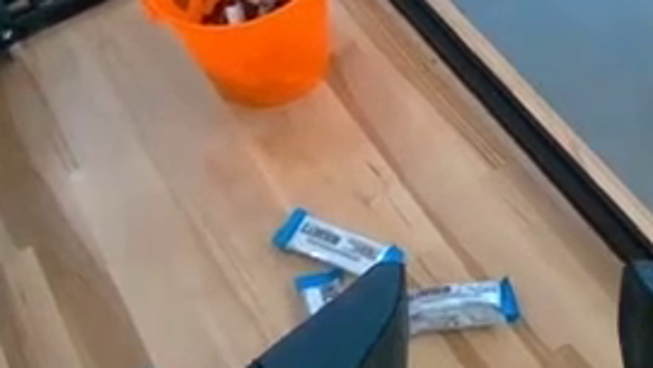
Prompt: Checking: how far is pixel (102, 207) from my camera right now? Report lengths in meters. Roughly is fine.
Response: About 0.66m

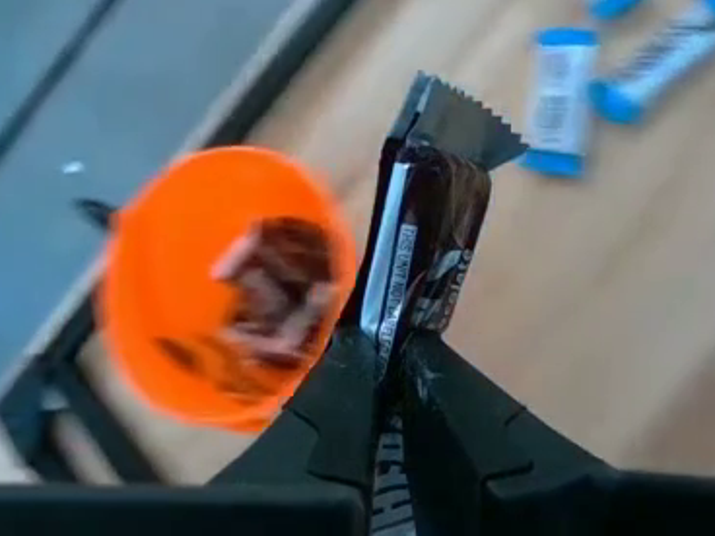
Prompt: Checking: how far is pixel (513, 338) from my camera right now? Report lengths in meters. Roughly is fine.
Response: About 0.38m

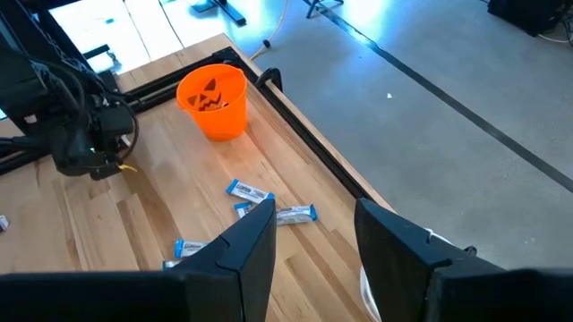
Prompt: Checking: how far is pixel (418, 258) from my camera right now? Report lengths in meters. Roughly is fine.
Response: About 0.06m

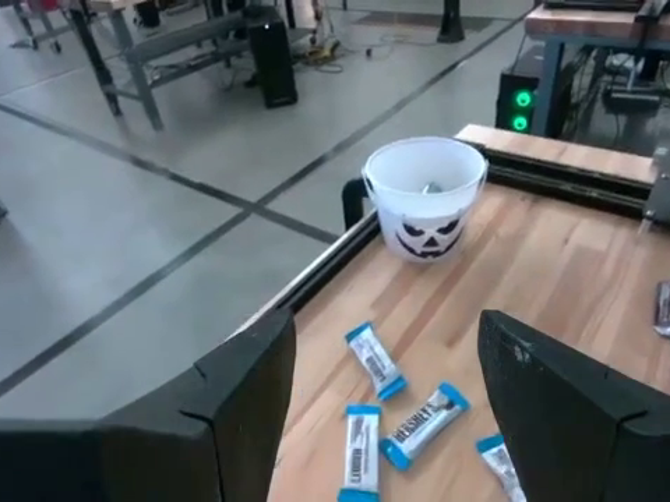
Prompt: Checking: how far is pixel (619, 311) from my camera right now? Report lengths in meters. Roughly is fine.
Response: About 0.49m

